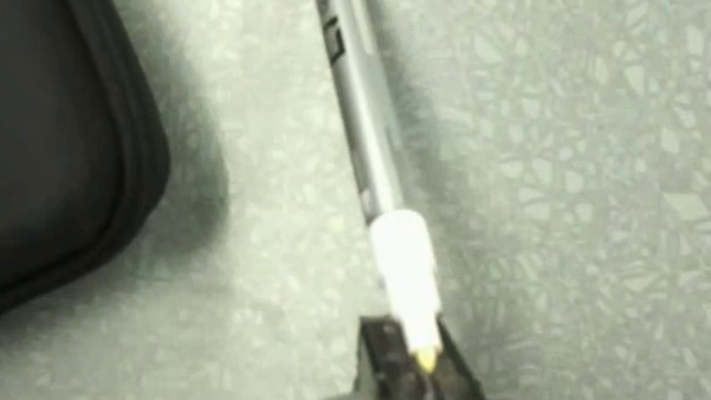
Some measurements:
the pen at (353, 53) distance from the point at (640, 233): 0.074 meters.
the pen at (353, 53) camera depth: 0.192 meters.
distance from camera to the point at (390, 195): 0.176 meters.
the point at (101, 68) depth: 0.186 meters.
